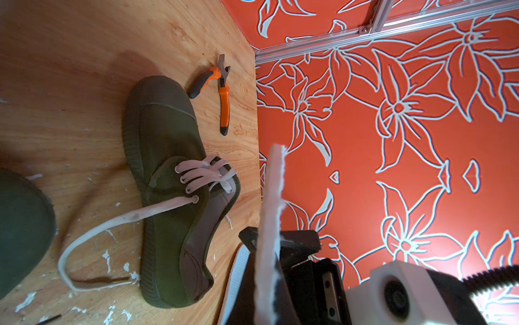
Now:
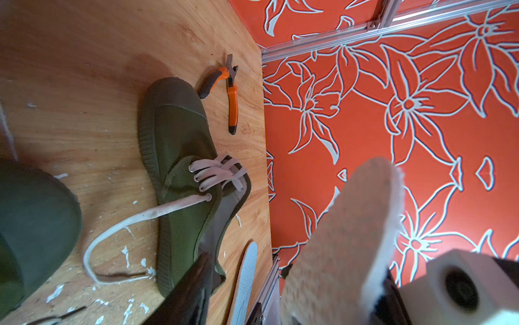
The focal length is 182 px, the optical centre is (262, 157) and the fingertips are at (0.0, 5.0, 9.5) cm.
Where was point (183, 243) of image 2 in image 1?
[168, 246]
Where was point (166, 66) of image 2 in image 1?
[153, 64]
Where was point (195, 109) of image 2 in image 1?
[183, 109]
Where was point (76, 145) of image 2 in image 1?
[53, 144]
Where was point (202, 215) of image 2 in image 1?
[188, 217]
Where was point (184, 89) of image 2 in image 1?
[172, 88]
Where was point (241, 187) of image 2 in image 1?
[230, 188]
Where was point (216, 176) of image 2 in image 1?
[204, 177]
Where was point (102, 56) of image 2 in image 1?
[83, 52]
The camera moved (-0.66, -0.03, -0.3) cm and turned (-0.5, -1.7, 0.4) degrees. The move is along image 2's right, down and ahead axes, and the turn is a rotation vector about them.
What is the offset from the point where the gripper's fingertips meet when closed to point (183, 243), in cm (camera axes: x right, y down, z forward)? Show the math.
Same point in image 1: (168, 246)
Lens distortion: small
Corrected for the turn = (168, 246) rotated by (0.5, 1.7, -0.4) degrees = (176, 243)
Parallax in x = 176 - 183 = -7 px, too small to triangulate
Estimated depth ~ 19.9 cm
Right of the camera ~ -8.7 cm
Down from the camera ~ 8.8 cm
From the fingertips = (right, down, depth) - fingertips = (-8.7, 8.8, 19.9) - (0.0, 5.0, 9.5) = (-8.7, 3.8, 10.4) cm
Between the fingers? no
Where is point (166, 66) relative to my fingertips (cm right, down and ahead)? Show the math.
Same point in image 1: (153, 64)
Lens distortion: small
Corrected for the turn = (153, 64) rotated by (0.5, 1.7, -0.4) degrees = (159, 64)
Parallax in x = 159 - 166 = -7 px, too small to triangulate
Estimated depth ~ 25.2 cm
Right of the camera ~ -13.4 cm
Down from the camera ~ -11.7 cm
From the fingertips = (right, down, depth) - fingertips = (-13.4, -11.7, 25.2) - (0.0, 5.0, 9.5) = (-13.4, -16.7, 15.7) cm
Between the fingers? no
